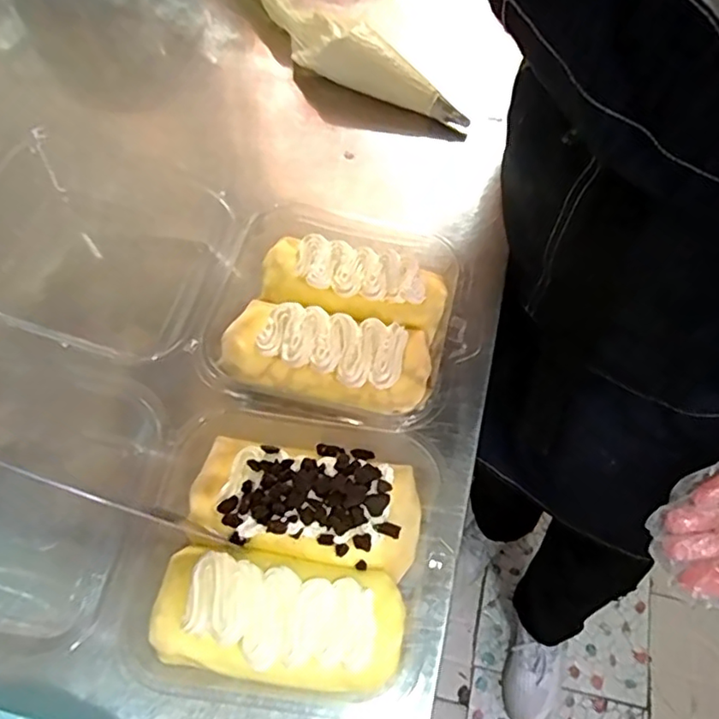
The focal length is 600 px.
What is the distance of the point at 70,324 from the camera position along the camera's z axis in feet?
1.374

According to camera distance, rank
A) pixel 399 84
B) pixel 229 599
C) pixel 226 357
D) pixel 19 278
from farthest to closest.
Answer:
pixel 399 84 → pixel 19 278 → pixel 226 357 → pixel 229 599

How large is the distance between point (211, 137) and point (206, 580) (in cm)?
34.0

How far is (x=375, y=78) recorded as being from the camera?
0.482 metres

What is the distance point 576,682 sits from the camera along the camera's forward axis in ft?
3.174

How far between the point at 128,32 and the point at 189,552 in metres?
0.447

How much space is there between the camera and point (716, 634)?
996 mm

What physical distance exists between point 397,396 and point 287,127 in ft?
0.875

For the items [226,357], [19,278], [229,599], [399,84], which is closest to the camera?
[229,599]

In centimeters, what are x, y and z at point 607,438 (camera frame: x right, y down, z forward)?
(19.8, 6.4, 46.2)

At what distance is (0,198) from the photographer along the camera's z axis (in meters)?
0.376

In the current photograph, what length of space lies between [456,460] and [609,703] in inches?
34.36

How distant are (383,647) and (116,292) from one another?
0.303 meters

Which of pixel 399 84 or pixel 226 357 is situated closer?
pixel 226 357

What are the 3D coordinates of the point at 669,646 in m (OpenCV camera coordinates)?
(0.542, 0.502, 0.989)

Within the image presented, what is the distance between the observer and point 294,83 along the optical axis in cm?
51.5

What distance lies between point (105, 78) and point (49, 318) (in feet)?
0.707

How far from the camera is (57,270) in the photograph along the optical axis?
1.348ft

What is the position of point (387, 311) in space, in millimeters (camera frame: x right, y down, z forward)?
(18, -27, 355)

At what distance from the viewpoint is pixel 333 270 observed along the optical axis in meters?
0.367

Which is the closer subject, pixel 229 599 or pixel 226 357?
pixel 229 599

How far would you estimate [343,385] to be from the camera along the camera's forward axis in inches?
13.20

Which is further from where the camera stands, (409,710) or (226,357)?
(226,357)
